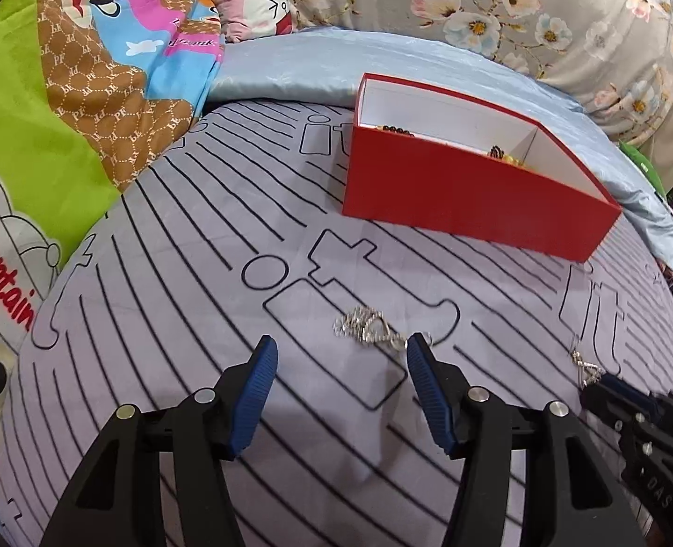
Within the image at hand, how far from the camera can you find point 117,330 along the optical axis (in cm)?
12.2

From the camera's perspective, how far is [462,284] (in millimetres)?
166

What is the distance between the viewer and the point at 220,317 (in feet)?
0.451

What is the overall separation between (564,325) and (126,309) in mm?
278

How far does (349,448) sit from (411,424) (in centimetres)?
3.0

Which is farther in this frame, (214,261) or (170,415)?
(214,261)

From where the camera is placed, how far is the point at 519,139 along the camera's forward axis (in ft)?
0.917

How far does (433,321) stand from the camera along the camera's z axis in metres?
0.148

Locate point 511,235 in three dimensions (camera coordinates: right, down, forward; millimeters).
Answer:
(130, -27, 184)

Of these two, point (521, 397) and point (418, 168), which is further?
point (418, 168)

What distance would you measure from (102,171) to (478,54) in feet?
4.031

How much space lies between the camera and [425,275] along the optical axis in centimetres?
16.8

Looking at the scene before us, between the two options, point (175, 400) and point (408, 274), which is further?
point (408, 274)

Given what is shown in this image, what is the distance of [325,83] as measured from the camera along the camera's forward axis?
12.06 inches

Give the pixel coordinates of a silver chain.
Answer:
(367, 327)

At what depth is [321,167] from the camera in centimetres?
23.2

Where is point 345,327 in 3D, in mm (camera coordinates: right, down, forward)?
(5, 27, 142)
